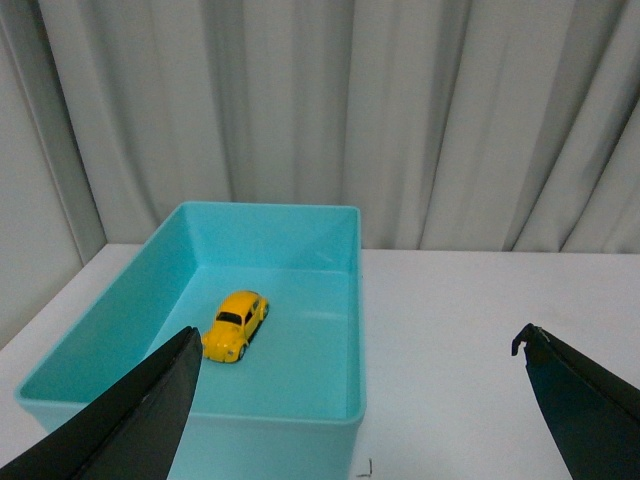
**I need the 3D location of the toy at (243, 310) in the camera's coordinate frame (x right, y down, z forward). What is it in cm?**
(-7.7, 6.5, 40.2)

